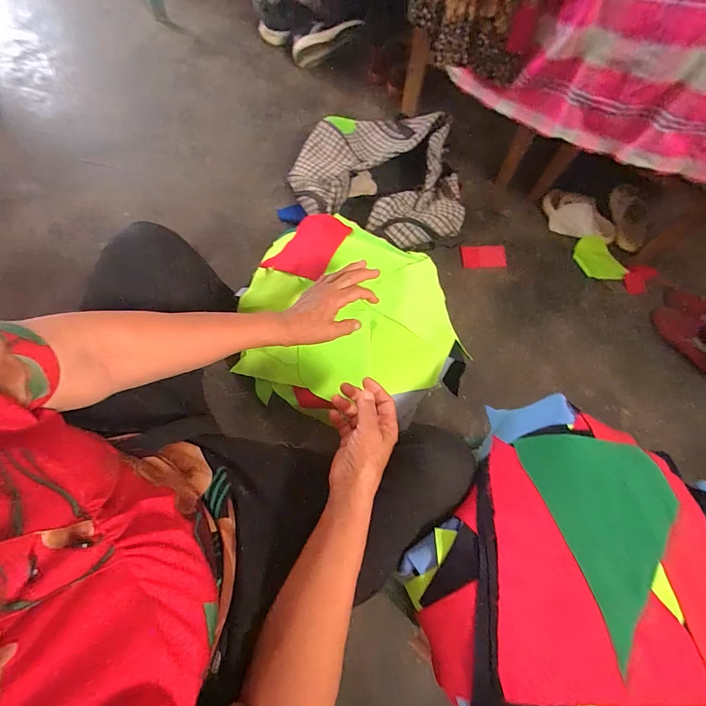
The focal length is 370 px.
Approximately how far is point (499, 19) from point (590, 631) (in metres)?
1.003

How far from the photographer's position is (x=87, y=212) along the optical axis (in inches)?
38.76

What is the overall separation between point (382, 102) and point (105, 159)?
80.8 cm

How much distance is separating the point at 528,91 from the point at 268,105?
740mm

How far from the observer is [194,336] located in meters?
0.416

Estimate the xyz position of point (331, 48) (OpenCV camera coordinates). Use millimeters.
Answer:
(-60, -887, 1072)

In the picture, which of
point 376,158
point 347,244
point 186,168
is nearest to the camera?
point 347,244

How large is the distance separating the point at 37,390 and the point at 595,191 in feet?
4.128

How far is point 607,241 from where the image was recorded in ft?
3.358

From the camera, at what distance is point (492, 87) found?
2.714ft

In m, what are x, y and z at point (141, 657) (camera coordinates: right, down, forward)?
(-0.120, 0.174, 0.222)

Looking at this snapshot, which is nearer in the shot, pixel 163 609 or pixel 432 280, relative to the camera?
pixel 163 609

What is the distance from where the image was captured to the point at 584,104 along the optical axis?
0.712 metres

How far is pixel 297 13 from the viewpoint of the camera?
107.4 centimetres

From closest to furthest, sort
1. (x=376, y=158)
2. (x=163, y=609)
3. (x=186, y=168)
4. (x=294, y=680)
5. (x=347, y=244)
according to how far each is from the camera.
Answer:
(x=163, y=609) → (x=294, y=680) → (x=347, y=244) → (x=376, y=158) → (x=186, y=168)

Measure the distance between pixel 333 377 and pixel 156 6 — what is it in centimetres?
148.9

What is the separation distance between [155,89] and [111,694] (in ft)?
4.757

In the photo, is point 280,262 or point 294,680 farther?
point 280,262

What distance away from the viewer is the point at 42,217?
992mm

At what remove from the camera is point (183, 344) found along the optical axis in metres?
0.409

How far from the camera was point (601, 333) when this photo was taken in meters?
0.949

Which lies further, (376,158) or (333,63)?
(333,63)

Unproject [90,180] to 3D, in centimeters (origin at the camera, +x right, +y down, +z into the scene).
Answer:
(-70.4, -46.7, 102.7)
